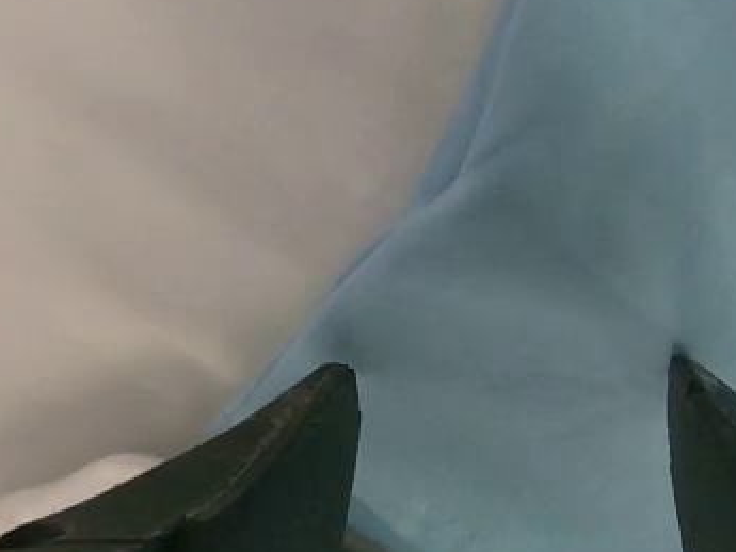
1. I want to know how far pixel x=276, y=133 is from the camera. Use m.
0.137 m.
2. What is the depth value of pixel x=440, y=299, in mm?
147 mm.
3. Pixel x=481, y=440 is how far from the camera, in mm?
165 mm.
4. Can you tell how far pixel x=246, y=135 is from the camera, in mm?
140 mm.
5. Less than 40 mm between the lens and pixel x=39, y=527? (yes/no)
No.
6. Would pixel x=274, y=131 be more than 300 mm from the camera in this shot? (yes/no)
No.
